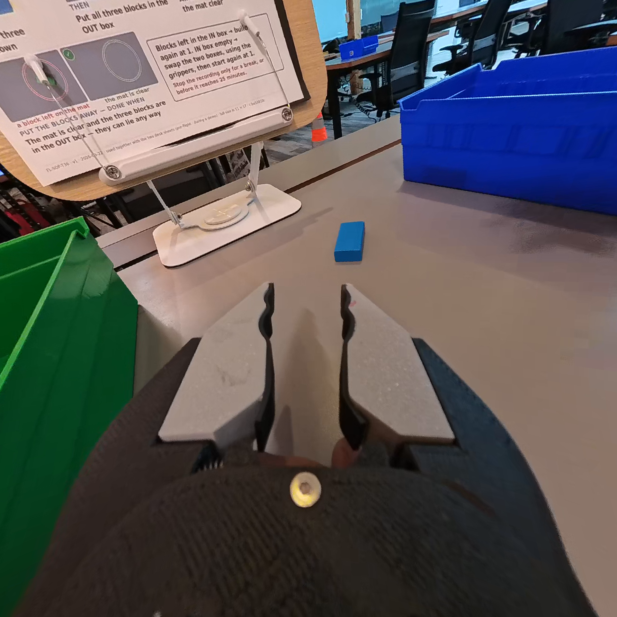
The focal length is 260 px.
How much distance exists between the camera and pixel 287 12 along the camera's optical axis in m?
0.276

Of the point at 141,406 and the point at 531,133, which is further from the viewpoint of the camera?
the point at 531,133

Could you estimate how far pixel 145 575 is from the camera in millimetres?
40

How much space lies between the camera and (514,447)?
6.1cm

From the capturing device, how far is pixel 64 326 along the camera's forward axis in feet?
0.529

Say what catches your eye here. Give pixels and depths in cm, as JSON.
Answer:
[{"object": "grey table", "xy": [467, 334], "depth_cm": 19.9}, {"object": "blue flat block", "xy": [349, 241], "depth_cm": 29.2}, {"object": "blue bin", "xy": [507, 133], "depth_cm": 27.6}, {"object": "green bin", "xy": [50, 334], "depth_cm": 14.7}]

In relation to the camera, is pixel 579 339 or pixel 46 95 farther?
pixel 46 95

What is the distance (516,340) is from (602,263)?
12.2 cm

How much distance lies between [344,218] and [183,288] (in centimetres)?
23.0

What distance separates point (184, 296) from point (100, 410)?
15.8cm

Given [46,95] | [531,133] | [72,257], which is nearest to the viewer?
[72,257]

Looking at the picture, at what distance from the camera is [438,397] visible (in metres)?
0.072

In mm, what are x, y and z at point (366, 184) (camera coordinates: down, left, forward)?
(-202, -94, 423)

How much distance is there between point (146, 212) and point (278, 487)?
159.3cm

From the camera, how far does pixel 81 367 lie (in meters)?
0.165

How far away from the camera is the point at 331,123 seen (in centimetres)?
391.5

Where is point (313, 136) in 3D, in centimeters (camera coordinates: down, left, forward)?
(-115.1, -3.3, 173.4)

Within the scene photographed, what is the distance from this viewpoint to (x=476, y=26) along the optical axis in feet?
8.567
